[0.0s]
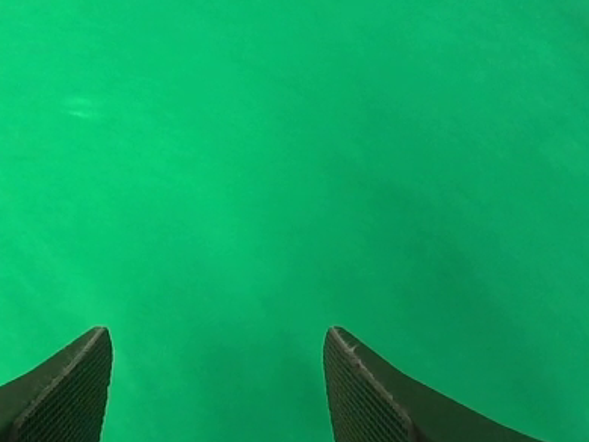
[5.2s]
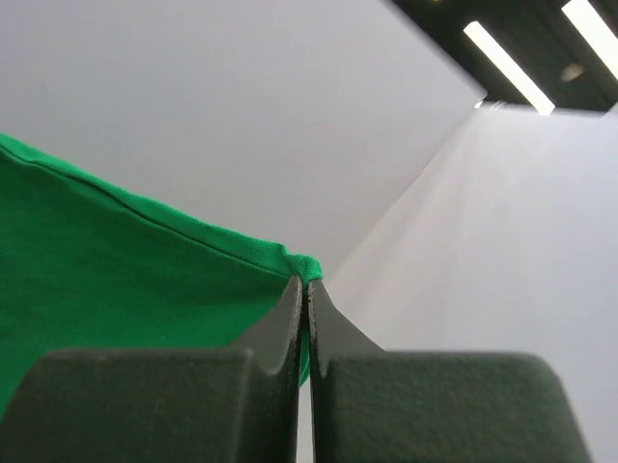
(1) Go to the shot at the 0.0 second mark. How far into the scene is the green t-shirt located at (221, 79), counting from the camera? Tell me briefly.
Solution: Close to 8.6 inches.
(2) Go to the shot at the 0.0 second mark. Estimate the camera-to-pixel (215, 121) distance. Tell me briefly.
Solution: Its depth is about 8.6 inches.
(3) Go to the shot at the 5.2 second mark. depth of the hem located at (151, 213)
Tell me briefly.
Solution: 6.9 inches or so.
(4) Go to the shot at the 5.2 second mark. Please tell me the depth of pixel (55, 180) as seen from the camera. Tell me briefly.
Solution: I'd estimate 7.3 inches.
